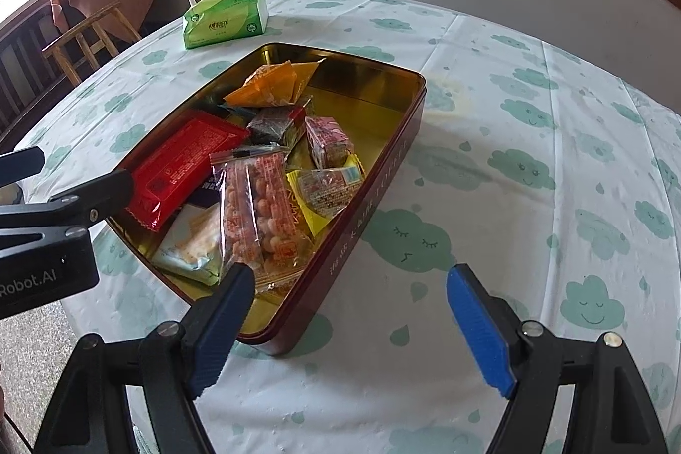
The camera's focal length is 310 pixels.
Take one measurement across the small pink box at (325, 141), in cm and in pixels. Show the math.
Physical size ≈ 3.2 cm
Edge pixels: (307, 143), (349, 139)
Size in pixels = √((349 - 307)² + (143 - 139)²) = 42 px
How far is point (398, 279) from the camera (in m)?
0.185
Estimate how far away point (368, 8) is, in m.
0.490
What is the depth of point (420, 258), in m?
0.194
